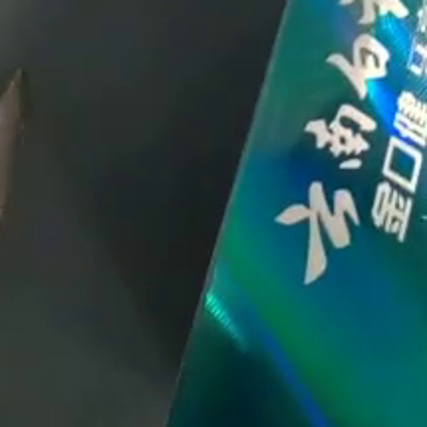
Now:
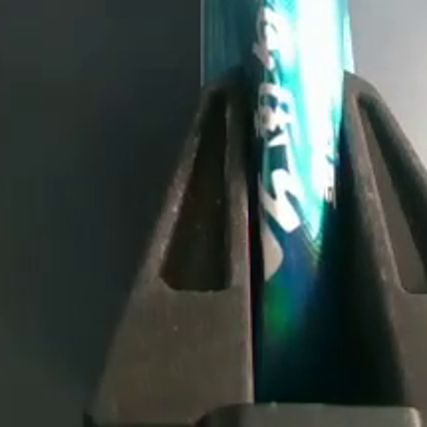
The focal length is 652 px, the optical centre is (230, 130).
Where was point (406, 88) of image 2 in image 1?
out of view
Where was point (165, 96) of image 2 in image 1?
hidden
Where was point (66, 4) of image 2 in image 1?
[264, 33]
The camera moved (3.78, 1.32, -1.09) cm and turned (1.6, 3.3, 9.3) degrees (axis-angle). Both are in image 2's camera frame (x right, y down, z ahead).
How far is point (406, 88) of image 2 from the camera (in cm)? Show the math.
Same point in image 1: out of view, so can't triangulate
Depth ≈ 15.5 cm
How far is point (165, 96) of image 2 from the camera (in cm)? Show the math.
Same point in image 1: hidden, so can't triangulate
Depth ≈ 16.0 cm
